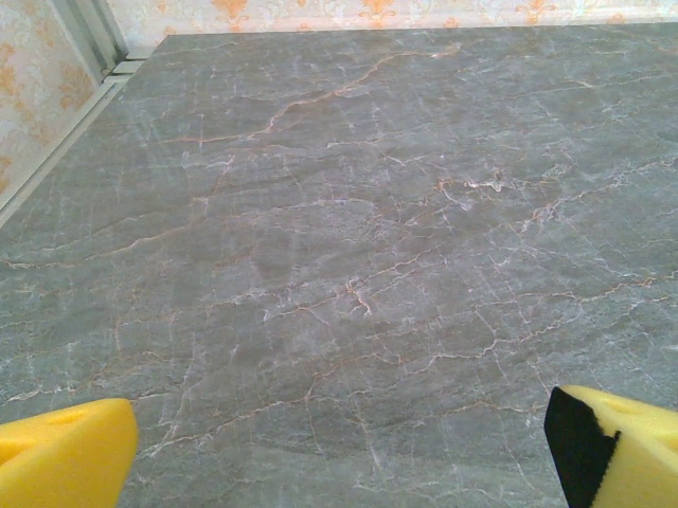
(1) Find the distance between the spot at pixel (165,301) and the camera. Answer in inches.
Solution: It's roughly 8.2 inches from the lens.
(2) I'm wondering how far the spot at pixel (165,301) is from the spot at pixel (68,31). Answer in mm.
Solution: About 363 millimeters, straight-line.
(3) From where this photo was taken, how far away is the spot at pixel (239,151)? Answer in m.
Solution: Roughly 0.285 meters.
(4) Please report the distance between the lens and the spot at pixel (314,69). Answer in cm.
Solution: That's 35.1 centimeters.
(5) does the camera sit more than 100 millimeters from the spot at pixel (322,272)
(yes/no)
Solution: Yes.
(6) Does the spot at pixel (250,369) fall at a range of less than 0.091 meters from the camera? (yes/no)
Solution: No.
